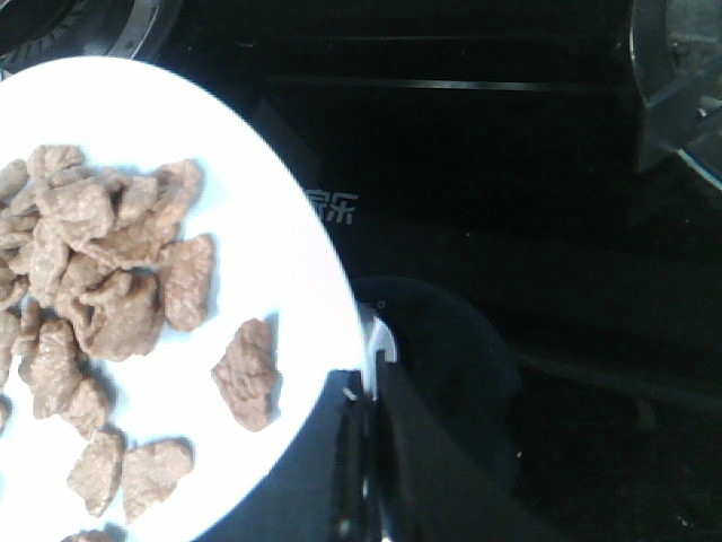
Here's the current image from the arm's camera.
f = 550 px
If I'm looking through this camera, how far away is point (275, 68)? Looking through the camera, point (275, 68) is about 11.8 inches away.
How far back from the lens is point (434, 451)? Point (434, 451) has a depth from the camera of 3.2 inches.
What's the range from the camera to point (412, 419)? Point (412, 419) lies at roughly 3.5 inches from the camera.
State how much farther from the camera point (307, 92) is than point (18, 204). Behind point (18, 204), at a greater camera distance, sits point (307, 92), by 5.3 inches.
